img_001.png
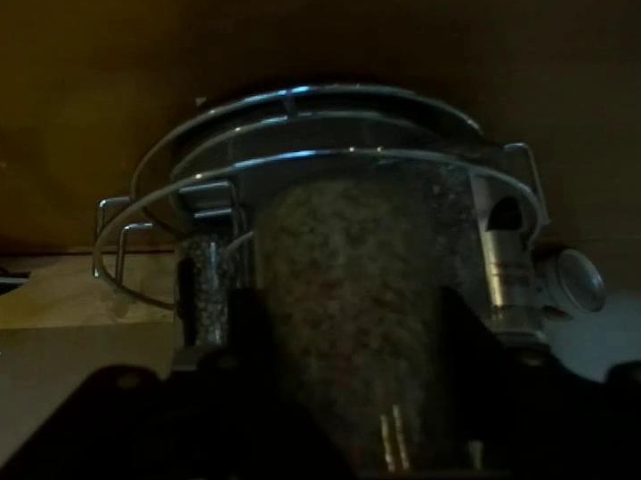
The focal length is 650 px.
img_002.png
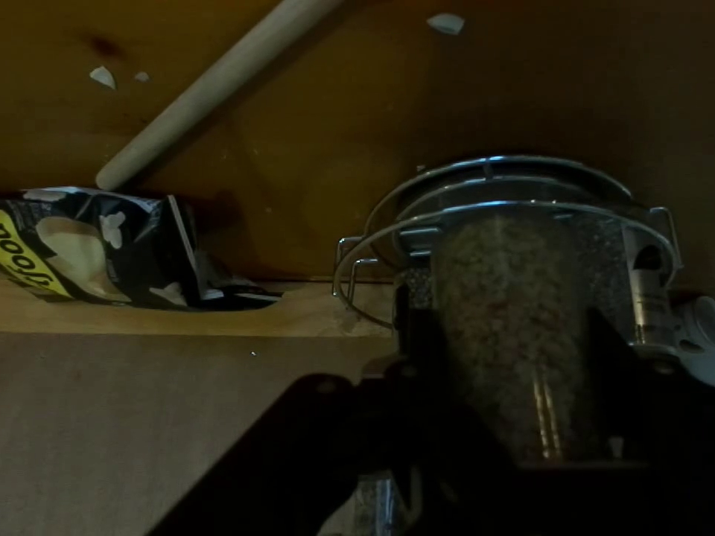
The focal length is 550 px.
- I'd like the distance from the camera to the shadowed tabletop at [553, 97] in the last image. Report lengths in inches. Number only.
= 8.8
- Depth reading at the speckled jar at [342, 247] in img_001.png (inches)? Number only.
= 6.1
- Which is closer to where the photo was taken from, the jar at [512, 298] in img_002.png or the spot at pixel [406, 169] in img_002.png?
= jar at [512, 298] in img_002.png
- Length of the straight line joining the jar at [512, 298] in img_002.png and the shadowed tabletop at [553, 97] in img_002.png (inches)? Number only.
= 4.7
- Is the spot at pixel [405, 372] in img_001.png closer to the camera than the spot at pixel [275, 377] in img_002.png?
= yep
